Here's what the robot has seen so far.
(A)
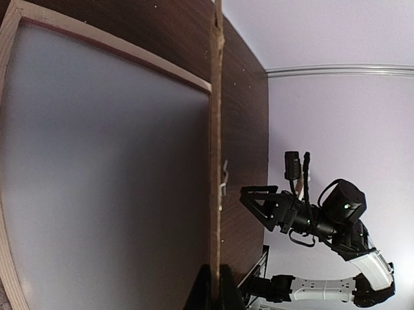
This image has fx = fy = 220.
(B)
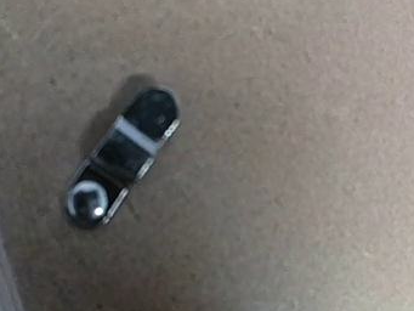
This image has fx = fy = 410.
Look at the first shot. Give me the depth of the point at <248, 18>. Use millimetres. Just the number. 484
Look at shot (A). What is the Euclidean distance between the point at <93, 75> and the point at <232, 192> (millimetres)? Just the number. 385
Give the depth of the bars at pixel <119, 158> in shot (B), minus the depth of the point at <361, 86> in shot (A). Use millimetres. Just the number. -599
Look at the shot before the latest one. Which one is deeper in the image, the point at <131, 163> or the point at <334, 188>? point at <334, 188>
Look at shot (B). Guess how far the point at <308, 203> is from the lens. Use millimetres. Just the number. 80
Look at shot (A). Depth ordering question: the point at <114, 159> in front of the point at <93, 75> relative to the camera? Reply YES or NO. NO
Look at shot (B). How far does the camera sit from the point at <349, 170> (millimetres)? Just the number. 84
